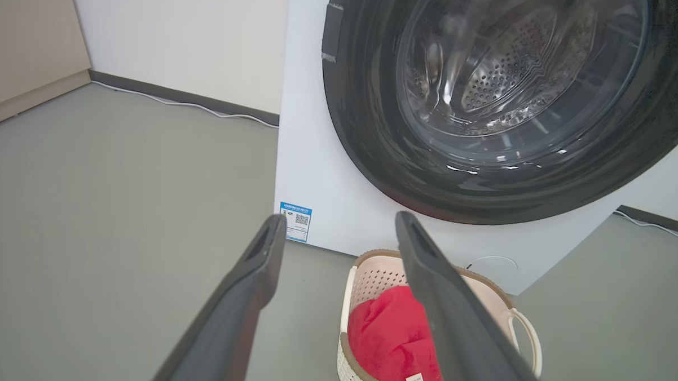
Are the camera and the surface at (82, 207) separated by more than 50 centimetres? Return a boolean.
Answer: true
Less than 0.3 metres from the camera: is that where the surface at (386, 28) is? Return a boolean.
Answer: false
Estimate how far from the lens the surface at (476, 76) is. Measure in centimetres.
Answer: roughly 43.7 centimetres
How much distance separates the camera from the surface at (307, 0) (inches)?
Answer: roughly 15.6 inches
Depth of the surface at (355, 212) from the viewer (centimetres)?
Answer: roughly 62.2 centimetres
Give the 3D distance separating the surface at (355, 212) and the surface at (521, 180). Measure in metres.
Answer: roughly 0.324 metres
